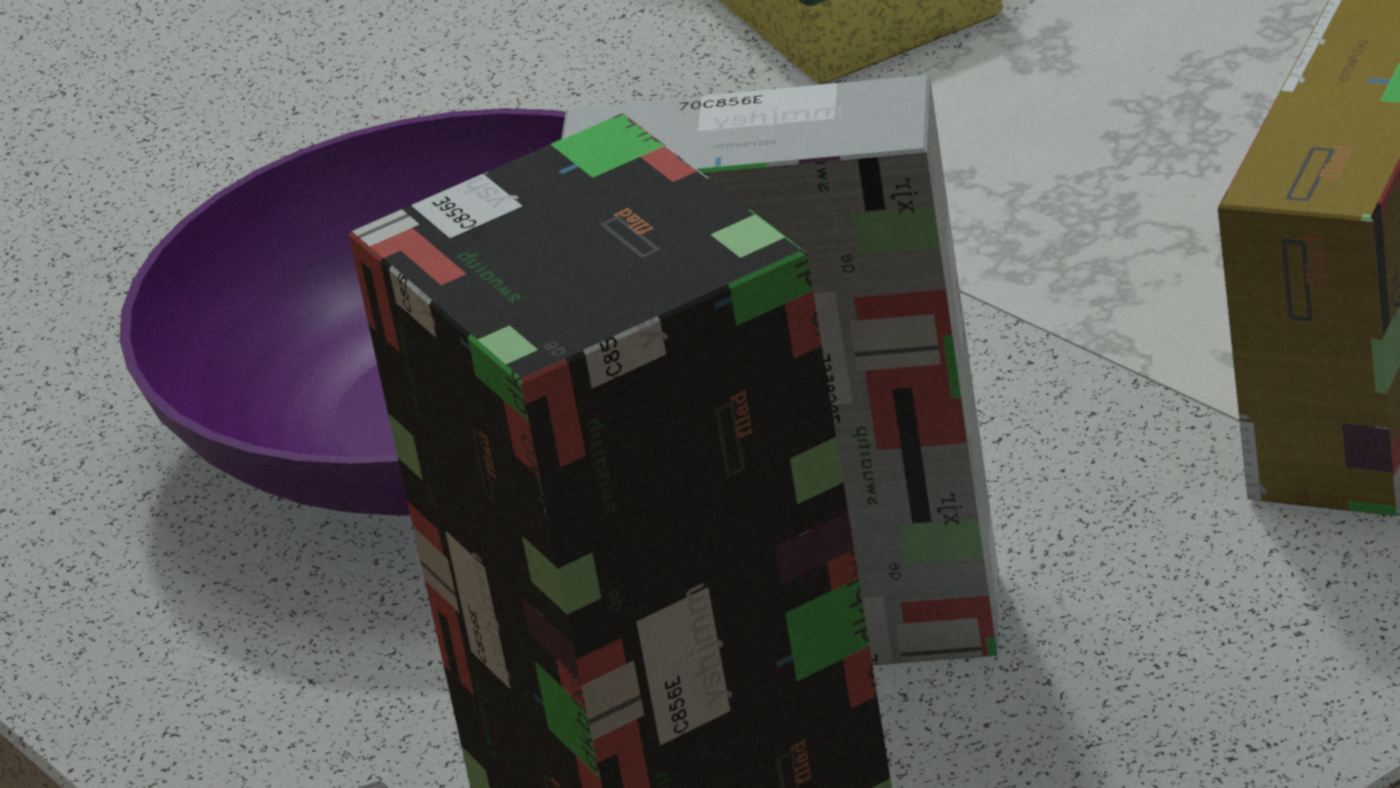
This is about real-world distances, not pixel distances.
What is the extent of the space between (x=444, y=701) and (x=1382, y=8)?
313mm

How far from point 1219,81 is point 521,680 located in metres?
0.470

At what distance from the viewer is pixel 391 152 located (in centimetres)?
146.1

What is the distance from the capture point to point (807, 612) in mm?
1096

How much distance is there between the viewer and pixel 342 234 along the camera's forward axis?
145.8 cm

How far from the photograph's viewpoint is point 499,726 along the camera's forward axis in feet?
3.716

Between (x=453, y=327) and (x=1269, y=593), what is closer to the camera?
(x=453, y=327)

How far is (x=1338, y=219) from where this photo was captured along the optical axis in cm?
126.1

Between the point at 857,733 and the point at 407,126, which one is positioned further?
the point at 407,126

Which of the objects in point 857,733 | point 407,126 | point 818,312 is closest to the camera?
point 857,733

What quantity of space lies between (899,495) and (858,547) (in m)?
0.020

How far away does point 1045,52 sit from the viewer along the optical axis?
1.531 m

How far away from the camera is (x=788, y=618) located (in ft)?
3.588

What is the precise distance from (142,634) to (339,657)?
0.059 m

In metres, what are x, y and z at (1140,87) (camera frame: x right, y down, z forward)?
(0.133, -0.093, 1.506)

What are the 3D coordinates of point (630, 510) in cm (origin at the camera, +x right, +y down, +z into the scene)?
(-1.5, 2.5, 105.6)

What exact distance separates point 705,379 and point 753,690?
0.272 ft

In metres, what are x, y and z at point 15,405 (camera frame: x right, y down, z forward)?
(-0.200, 0.003, 1.453)

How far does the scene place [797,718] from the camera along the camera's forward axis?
3.635ft

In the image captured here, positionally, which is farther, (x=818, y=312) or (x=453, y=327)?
(x=818, y=312)

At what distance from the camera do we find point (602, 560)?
3.472ft

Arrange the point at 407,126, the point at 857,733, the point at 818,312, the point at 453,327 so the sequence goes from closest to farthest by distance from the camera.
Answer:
the point at 453,327 < the point at 857,733 < the point at 818,312 < the point at 407,126

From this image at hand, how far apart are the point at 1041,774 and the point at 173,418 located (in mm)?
265
